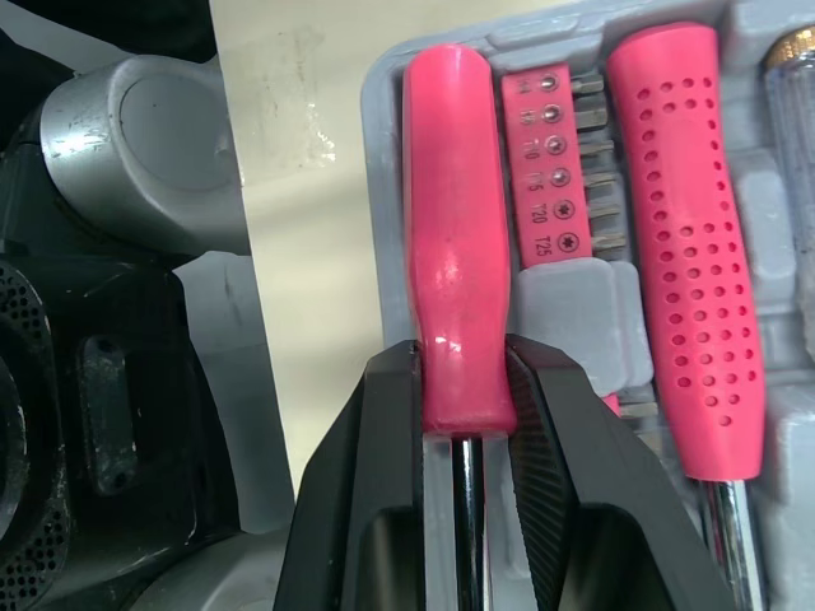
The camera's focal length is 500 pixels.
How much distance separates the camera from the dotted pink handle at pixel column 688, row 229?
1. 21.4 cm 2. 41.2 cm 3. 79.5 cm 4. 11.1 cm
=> 4. 11.1 cm
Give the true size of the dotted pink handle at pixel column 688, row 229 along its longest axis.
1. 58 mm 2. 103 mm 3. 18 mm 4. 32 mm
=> 2. 103 mm
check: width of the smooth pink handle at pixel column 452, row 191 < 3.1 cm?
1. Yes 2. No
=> 1. Yes
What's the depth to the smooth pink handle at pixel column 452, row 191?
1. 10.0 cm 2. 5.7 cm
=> 1. 10.0 cm
